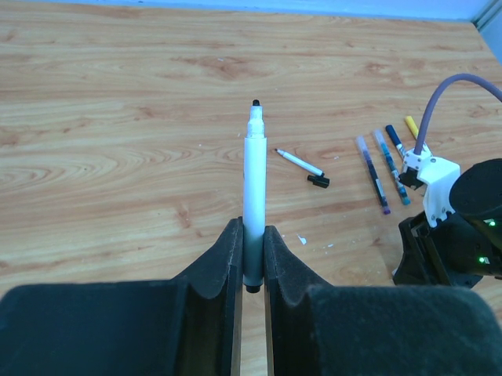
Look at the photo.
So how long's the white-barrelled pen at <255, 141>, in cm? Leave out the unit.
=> 8.0
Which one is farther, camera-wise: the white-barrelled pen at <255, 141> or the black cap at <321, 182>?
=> black cap
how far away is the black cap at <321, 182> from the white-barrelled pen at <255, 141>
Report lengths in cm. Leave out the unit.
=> 36.3
